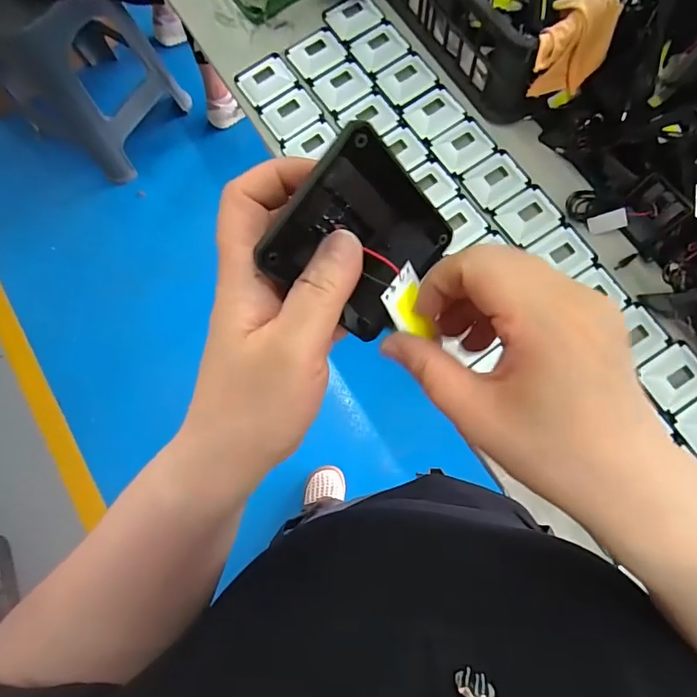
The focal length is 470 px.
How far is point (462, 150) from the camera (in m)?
0.667
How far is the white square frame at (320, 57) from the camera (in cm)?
71.4
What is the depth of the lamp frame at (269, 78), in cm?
71.1
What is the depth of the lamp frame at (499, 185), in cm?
65.4
